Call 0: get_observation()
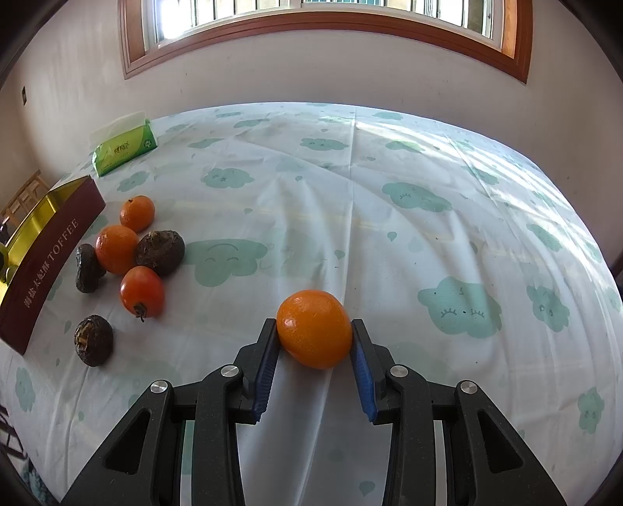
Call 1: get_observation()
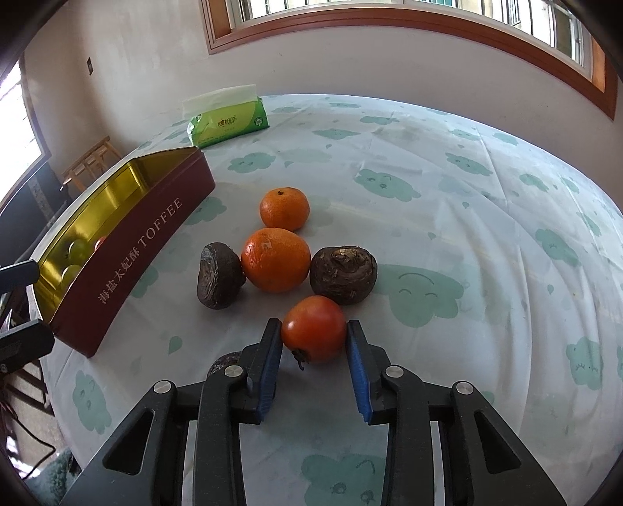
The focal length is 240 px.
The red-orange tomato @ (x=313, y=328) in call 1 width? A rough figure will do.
3 cm.
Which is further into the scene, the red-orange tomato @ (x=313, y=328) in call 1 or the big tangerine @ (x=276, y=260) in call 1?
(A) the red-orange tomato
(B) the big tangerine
B
